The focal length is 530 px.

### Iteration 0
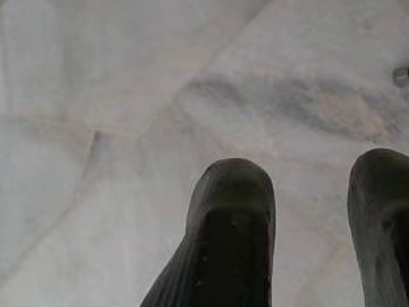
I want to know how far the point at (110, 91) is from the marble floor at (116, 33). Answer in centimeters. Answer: about 9.4 cm
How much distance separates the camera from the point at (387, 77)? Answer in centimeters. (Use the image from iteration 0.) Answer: about 70.3 cm

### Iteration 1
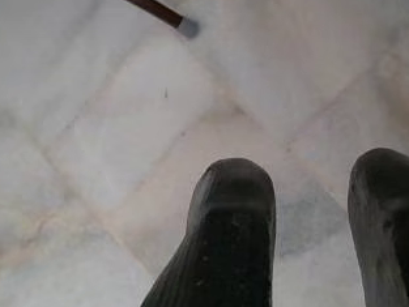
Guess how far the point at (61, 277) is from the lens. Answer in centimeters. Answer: about 77.0 cm
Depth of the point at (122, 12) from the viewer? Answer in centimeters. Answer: about 85.0 cm
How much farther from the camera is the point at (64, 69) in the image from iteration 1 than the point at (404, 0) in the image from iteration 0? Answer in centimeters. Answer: 12.4 cm
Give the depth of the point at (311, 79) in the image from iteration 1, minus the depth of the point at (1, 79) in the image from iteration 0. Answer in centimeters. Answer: -12.5 cm

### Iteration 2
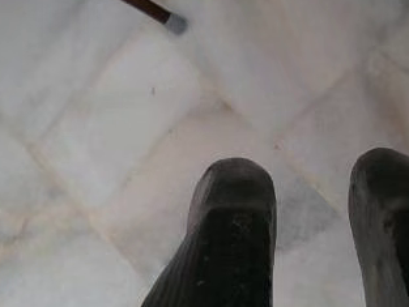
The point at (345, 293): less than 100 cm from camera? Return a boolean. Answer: true
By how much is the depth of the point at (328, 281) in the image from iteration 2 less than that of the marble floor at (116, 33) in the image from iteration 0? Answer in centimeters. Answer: 16.5 cm
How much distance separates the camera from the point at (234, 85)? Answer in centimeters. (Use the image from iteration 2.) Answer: about 76.3 cm
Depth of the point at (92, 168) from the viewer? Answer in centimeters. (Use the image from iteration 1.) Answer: about 79.7 cm
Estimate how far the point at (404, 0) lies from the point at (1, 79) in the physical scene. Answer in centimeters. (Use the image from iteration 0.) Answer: about 62.1 cm
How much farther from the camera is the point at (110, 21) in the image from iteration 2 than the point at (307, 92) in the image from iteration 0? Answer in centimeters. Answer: 11.3 cm
